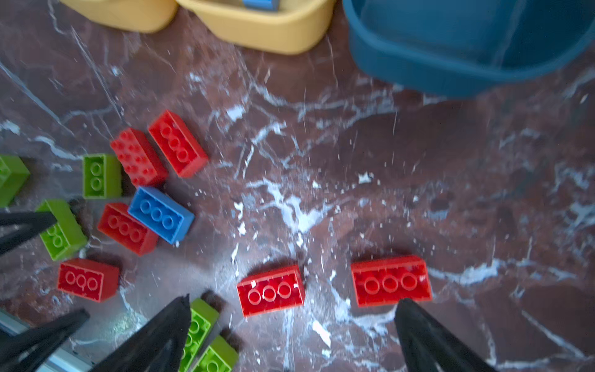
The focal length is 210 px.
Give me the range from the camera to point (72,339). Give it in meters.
0.277
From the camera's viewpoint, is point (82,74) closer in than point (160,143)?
Nope
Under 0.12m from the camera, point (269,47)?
Nope
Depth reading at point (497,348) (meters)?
0.194
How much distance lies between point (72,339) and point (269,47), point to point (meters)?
0.424
